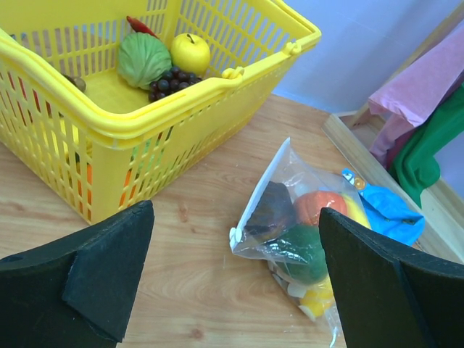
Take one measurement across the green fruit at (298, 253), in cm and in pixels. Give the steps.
Physical span ≈ 7.0 cm
Opposite edges: (292, 228), (307, 285)
Span in the image = sqrt((307 - 292)^2 + (285 - 228)^2) = 59 px
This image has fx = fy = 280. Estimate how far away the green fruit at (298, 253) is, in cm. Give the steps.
Distance = focal length * physical span / span in the image = 280 * 7.0 / 59 = 33.2 cm
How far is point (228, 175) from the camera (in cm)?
52.6
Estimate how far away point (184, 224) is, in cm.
43.0
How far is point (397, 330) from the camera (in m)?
0.076
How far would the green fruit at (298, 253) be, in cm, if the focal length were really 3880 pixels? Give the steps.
Distance = focal length * physical span / span in the image = 3880 * 7.0 / 59 = 460.3 cm
